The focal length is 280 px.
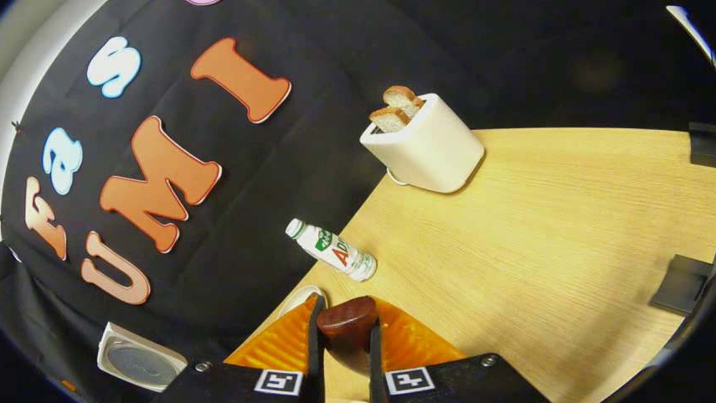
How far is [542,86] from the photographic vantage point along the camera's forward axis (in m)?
0.641

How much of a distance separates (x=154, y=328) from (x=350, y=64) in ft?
4.544

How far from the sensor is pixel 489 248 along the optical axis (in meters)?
0.311

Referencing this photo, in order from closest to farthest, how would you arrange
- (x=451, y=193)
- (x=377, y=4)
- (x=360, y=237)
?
(x=451, y=193) → (x=360, y=237) → (x=377, y=4)

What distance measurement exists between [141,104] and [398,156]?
0.771 metres

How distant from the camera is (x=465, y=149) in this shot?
0.383 m

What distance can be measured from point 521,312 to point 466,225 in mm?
179

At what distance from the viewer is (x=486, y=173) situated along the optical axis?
1.289 feet

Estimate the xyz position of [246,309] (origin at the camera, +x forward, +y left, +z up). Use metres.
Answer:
(0.856, 0.394, -0.458)

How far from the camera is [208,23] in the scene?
1.895ft

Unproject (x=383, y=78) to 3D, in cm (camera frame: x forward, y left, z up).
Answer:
(79.1, -8.8, 44.9)

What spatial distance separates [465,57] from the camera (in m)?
0.753

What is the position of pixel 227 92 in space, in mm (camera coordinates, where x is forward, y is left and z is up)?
(664, 381, 357)

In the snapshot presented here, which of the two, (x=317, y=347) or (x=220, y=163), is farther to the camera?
(x=220, y=163)

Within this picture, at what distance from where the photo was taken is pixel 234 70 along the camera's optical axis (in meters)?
0.661

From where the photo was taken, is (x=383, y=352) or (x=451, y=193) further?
(x=451, y=193)

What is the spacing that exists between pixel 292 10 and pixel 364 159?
2.046 feet

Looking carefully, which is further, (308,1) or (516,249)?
(308,1)

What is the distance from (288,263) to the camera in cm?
85.1

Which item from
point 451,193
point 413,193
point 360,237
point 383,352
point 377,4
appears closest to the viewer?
point 383,352

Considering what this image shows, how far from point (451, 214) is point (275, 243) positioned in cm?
59.1

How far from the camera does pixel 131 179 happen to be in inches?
24.06

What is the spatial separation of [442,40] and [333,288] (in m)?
0.921
